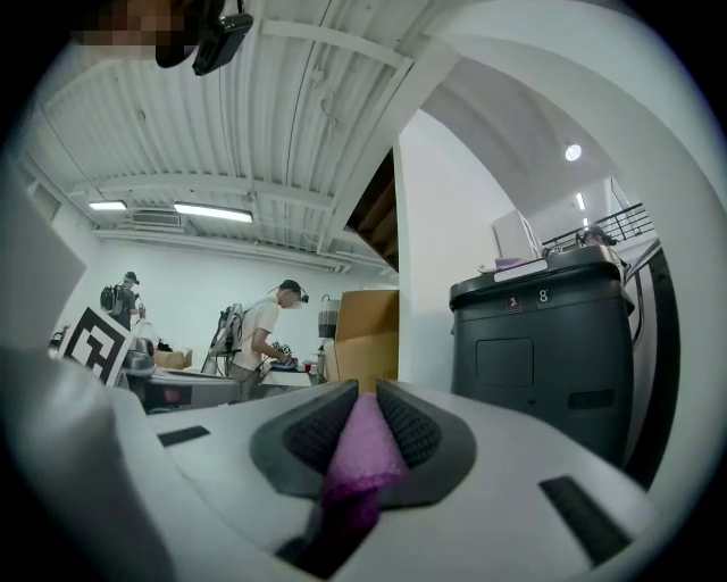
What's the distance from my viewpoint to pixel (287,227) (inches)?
around 102.2 in
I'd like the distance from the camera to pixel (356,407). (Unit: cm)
around 10.4 cm
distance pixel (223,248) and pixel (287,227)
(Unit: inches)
around 52.8 in
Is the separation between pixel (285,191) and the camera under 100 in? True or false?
true
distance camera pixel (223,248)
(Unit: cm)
around 253.5 cm
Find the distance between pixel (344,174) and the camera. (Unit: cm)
around 158.8 cm
